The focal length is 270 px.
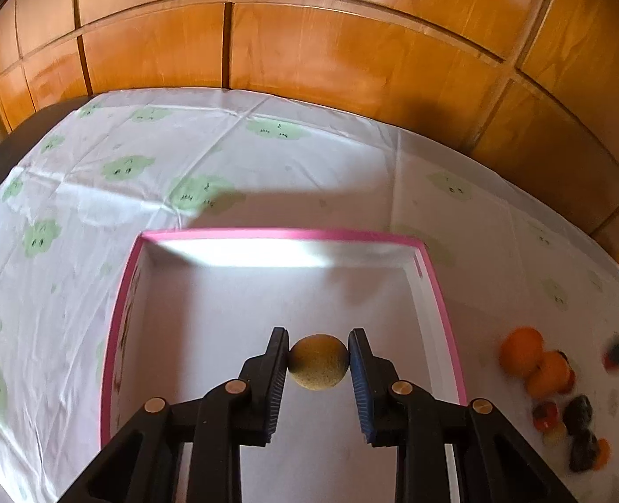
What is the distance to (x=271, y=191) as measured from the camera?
0.217 metres

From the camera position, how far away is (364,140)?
11.34 inches

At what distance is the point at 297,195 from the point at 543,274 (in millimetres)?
294

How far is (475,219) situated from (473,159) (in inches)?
5.67

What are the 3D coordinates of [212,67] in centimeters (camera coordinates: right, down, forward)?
(-15.1, -28.7, 32.8)

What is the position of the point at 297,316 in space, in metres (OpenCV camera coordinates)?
(-0.007, 0.039, 0.159)

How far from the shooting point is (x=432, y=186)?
26.2cm

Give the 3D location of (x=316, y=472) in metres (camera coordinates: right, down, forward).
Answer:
(0.003, 0.116, 0.107)

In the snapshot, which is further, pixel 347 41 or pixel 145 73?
pixel 145 73

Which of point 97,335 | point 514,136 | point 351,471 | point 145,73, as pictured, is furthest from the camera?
point 145,73

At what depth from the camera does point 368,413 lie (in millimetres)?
69

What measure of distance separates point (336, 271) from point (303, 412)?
0.092 m

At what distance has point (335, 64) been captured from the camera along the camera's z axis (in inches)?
11.70

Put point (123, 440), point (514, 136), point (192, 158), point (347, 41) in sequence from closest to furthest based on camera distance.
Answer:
point (123, 440) < point (192, 158) < point (347, 41) < point (514, 136)

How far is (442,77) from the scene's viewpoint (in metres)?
0.268

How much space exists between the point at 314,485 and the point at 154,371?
0.109 m

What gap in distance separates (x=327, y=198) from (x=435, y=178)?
14.2 cm

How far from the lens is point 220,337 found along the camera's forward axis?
0.473 feet

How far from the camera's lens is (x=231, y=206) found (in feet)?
0.664

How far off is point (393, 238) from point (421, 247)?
0.020 m

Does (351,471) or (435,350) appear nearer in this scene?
(351,471)

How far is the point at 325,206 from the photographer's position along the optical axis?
0.217m
